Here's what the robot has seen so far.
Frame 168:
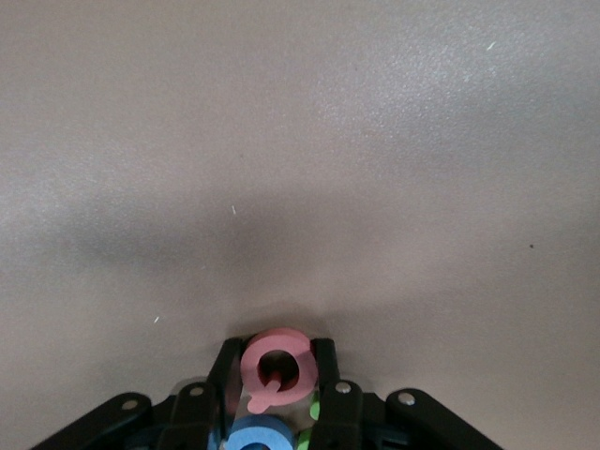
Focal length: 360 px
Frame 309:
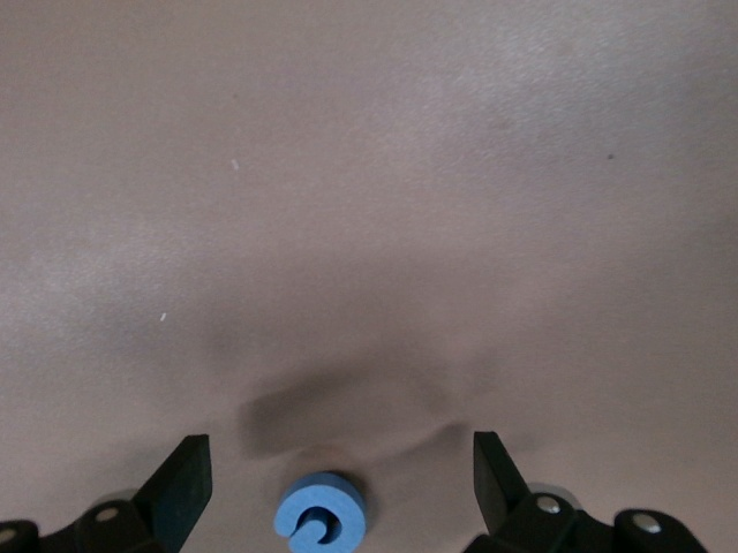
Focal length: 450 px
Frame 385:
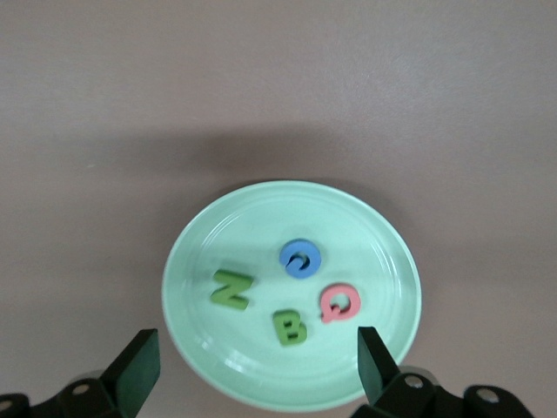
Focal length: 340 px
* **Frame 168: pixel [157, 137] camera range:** 0.144 m.
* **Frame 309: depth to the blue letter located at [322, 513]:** 0.159 m.
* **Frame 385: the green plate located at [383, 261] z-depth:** 0.264 m.
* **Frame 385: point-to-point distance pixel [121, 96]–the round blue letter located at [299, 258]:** 0.184 m.
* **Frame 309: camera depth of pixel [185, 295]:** 0.155 m.
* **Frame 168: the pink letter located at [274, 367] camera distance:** 0.156 m.
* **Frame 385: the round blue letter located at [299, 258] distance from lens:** 0.266 m.
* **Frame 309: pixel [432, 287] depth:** 0.153 m.
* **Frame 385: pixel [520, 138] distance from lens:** 0.237 m.
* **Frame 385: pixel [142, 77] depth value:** 0.247 m.
